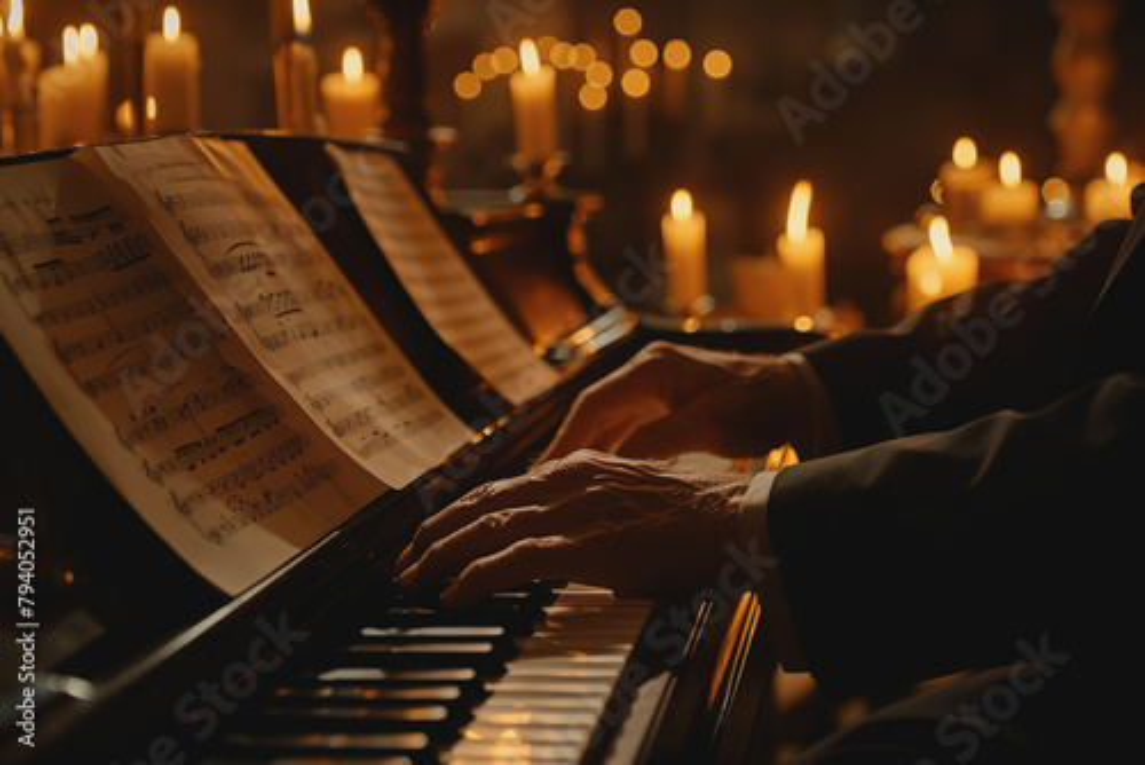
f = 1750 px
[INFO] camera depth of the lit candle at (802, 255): 79 inches
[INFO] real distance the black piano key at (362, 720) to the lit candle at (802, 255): 53 inches
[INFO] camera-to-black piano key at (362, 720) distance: 29 inches
